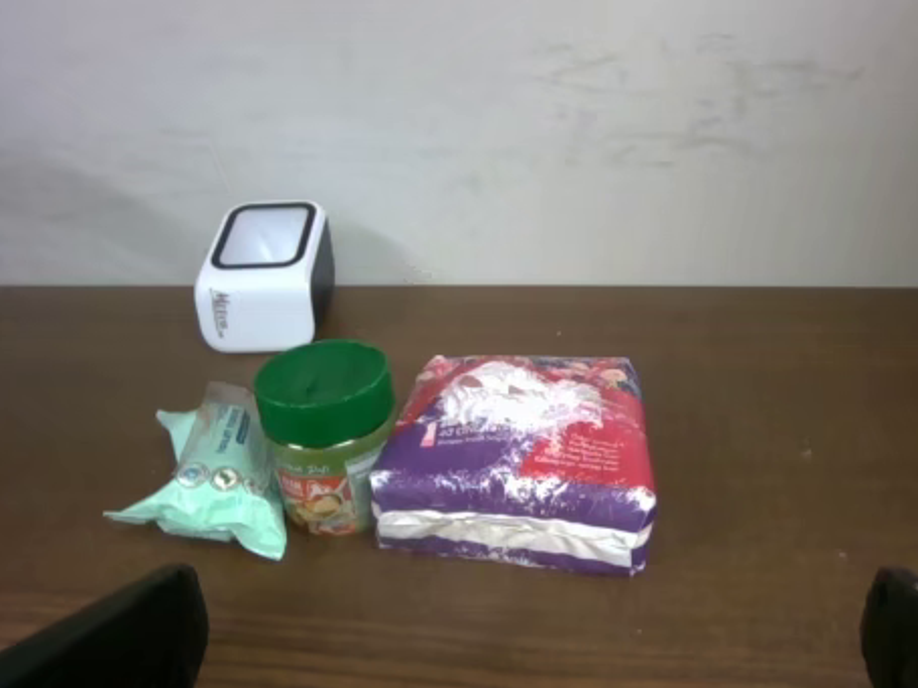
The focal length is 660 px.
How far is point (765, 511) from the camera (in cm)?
35.5
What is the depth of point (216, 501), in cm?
31.6
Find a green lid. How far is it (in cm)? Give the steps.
Location: (323, 390)
Edges: (260, 406), (390, 380)
Size in pixels = sqrt((390 - 260)^2 + (406 - 380)^2) = 133 px
Actual size: about 6.1 cm
Distance = focal length * actual size / size in pixels = 660 * 6.1 / 133 = 30.3 cm
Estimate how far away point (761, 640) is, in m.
0.284
